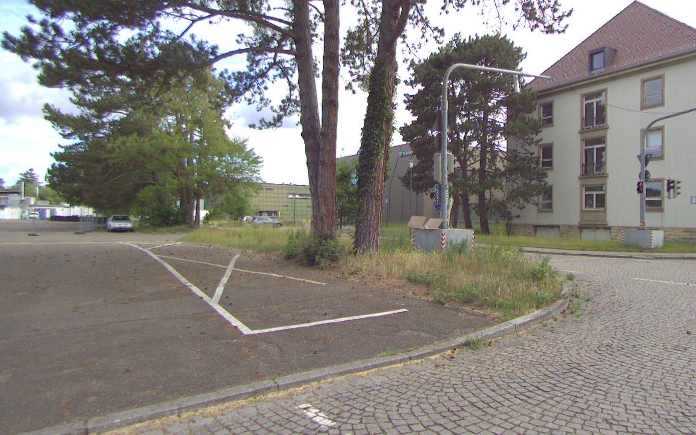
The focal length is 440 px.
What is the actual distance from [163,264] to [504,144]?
119 ft

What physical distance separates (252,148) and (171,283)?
3166 cm

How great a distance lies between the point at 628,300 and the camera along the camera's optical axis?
795cm

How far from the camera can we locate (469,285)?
7.08 metres

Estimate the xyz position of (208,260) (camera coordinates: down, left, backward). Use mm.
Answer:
(1076, 3585, -11674)

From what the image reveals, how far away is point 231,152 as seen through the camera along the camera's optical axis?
3977 centimetres

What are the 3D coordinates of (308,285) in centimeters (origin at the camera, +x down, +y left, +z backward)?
(125, 76, -868)

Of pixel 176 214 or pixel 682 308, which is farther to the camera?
pixel 176 214

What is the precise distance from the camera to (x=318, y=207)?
12.6 metres

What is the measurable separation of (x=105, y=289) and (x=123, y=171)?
40384mm

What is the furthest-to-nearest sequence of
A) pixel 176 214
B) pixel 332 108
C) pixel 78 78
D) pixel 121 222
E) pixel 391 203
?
1. pixel 391 203
2. pixel 176 214
3. pixel 121 222
4. pixel 332 108
5. pixel 78 78

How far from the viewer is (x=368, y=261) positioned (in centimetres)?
1041

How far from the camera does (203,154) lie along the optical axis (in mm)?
43105

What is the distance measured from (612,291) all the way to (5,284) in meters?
11.6

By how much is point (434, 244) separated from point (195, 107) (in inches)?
1404

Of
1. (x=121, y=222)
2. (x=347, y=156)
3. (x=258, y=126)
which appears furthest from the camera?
(x=347, y=156)

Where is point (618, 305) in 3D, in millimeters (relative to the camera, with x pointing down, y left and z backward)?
(1485, -4753, -7602)

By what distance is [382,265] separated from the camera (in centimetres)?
984

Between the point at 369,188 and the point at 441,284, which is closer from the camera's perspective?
the point at 441,284

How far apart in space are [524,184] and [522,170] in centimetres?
103

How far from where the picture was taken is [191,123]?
44.9m

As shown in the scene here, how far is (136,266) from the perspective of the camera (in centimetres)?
1050
